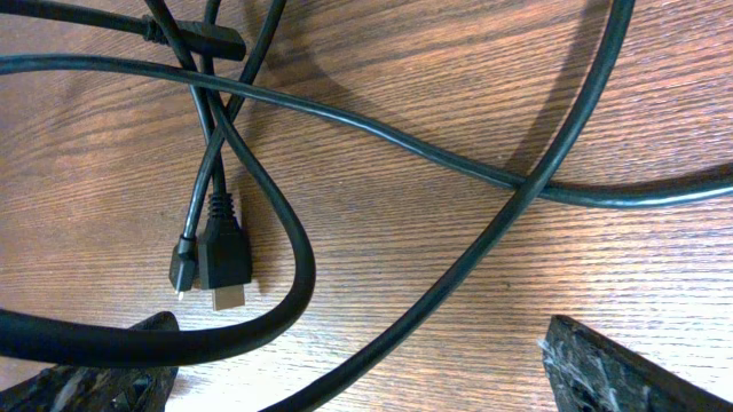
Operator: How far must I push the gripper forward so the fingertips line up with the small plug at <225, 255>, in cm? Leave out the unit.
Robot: 6.9
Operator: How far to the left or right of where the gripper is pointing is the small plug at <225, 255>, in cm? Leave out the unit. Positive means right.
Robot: -6.2
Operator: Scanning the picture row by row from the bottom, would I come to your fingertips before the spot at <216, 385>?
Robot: no
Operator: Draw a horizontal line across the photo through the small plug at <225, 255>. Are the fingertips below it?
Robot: yes
